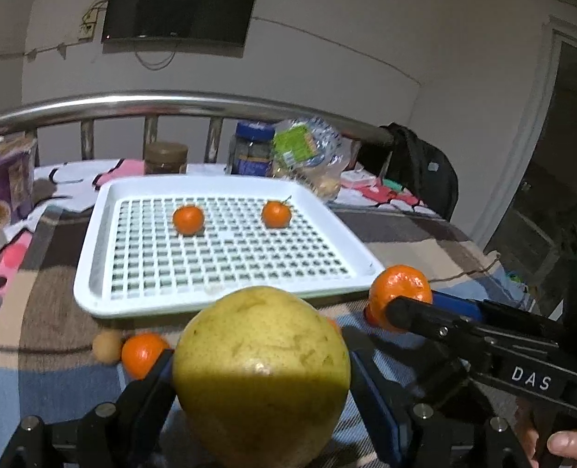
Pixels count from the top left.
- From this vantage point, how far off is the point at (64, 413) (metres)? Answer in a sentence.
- Measured from the camera, the point at (64, 413) is 0.120 metres away.
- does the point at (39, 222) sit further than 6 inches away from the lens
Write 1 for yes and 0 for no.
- 1
